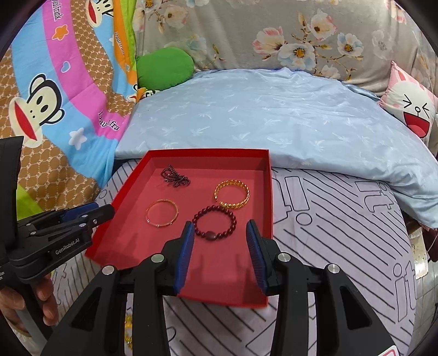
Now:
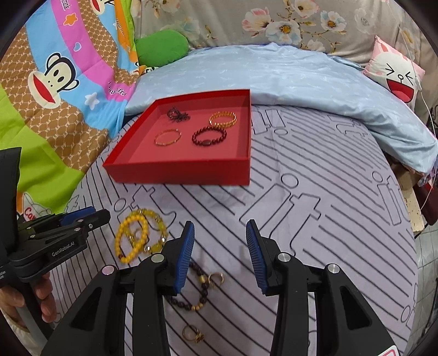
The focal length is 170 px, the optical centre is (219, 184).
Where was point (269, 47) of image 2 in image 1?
[282, 73]
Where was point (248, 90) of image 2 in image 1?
[266, 151]
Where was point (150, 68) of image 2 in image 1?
[150, 92]
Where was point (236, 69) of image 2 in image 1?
[248, 105]
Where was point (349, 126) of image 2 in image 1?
[377, 197]
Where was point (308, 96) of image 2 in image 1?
[337, 158]
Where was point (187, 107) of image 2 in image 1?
[187, 165]
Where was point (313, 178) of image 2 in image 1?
hidden
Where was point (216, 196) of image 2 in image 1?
[222, 318]
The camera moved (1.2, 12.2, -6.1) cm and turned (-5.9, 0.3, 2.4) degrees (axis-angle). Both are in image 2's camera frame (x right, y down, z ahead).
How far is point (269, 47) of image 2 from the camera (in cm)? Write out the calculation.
Match in image 1: (282, 73)
Lens distortion: too large to triangulate
Depth ≈ 72.2 cm
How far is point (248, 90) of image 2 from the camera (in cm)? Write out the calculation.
Match in image 1: (266, 151)
Lens distortion: too large to triangulate
Depth ≈ 33.6 cm
